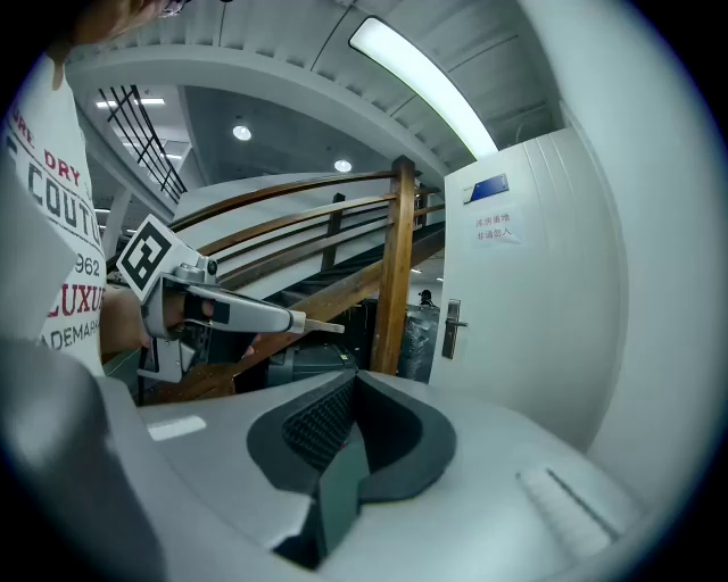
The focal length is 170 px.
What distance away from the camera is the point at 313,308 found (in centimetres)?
105.6

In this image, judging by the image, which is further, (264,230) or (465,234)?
(465,234)

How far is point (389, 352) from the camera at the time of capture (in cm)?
121.3

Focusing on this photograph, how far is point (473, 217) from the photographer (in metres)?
0.876

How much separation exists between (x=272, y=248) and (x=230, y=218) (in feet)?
2.297

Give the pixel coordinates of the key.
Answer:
[323,326]

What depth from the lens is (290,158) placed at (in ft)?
6.666

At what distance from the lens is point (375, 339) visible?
4.244 feet

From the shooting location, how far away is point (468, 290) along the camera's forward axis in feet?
2.887

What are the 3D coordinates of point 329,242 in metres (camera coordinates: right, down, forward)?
(-0.202, -0.274, 0.998)

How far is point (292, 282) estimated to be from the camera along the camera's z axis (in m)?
2.275

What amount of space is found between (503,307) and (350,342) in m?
1.395

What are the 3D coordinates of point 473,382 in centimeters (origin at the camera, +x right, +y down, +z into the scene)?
(58.7, 50.0, 75.6)

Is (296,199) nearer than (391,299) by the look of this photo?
No

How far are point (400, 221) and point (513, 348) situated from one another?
1100 mm

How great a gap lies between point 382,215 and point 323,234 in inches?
49.08

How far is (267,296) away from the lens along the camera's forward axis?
2.094 m

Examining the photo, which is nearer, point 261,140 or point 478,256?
point 478,256
